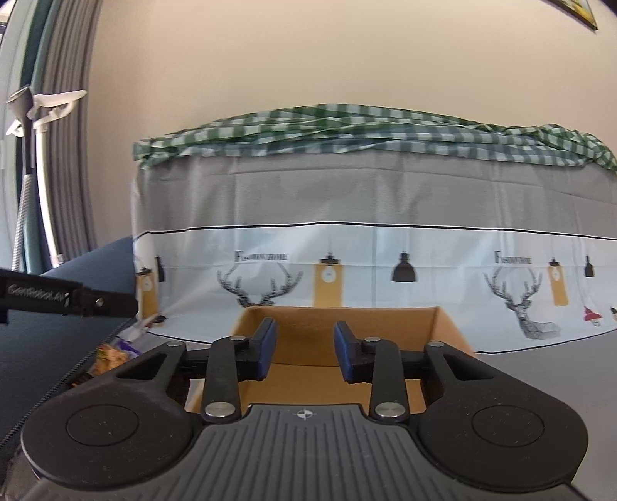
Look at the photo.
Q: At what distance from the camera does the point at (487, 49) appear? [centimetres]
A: 61.0
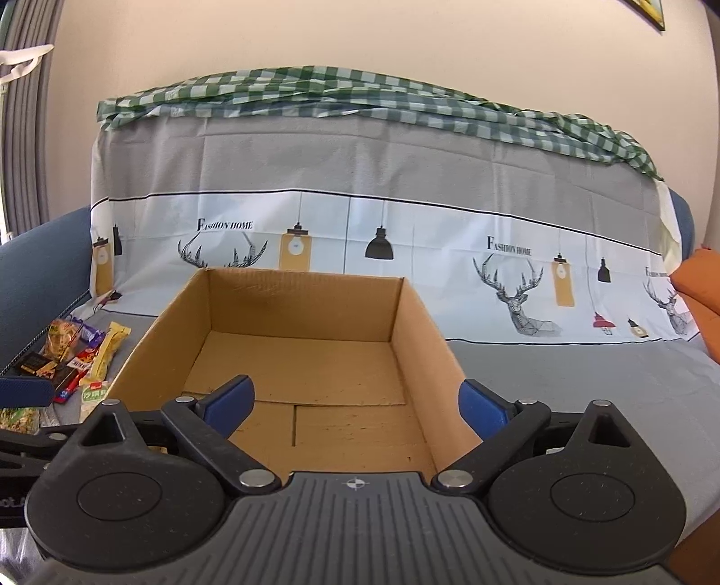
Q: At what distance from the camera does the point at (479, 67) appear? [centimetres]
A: 70.3
